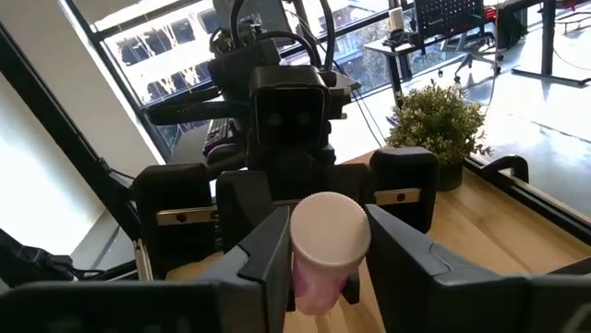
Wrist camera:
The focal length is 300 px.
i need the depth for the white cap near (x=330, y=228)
It's 9.3 centimetres away.

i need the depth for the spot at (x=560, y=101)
It's 232.2 centimetres away.

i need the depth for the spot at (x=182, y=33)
It's 326.2 centimetres away.

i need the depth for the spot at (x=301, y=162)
It's 18.2 centimetres away.

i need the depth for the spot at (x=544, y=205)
It's 48.6 centimetres away.

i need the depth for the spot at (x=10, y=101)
It's 266.6 centimetres away.

